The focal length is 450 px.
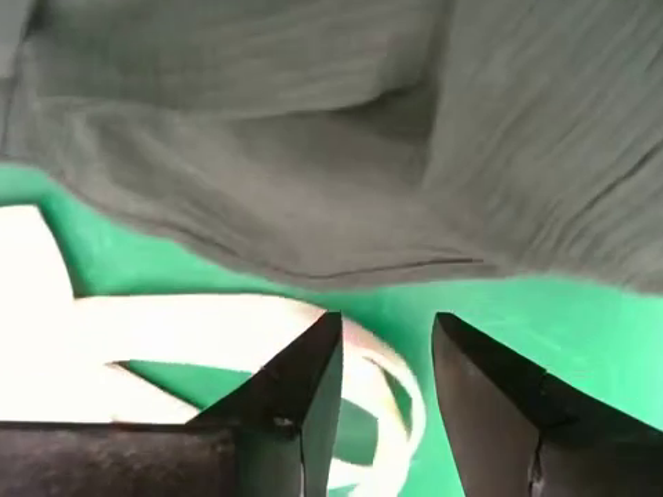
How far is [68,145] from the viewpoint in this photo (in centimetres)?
19.3

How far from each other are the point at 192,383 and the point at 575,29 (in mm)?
241

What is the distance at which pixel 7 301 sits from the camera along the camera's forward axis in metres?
0.239

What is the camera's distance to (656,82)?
0.135 m

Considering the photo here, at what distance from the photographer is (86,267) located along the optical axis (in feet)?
0.753

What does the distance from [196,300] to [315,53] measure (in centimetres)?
13.1

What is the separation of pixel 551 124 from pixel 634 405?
141 millimetres

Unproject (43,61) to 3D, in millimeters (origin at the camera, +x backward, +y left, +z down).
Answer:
(-176, 114, -74)

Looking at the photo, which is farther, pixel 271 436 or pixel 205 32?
pixel 205 32

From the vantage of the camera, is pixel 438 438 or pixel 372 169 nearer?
pixel 372 169

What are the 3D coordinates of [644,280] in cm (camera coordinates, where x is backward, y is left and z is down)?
(-16.9, -12.0, 1.2)

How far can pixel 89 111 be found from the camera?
7.08 inches

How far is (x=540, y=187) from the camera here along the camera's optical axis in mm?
158

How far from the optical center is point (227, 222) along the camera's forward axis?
199 mm

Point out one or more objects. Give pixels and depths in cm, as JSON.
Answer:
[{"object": "white tote handle", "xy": [205, 332], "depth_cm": 22.9}]

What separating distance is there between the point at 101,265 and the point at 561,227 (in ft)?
0.695

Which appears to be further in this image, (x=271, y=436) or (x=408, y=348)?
(x=408, y=348)

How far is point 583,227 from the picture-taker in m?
0.160
